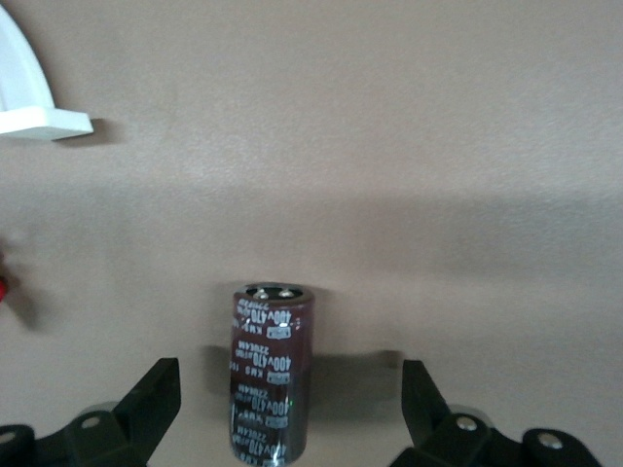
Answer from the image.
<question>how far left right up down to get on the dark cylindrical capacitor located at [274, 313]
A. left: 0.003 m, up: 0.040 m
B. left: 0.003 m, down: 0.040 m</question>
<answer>A</answer>
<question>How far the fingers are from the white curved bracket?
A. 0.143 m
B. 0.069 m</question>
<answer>A</answer>
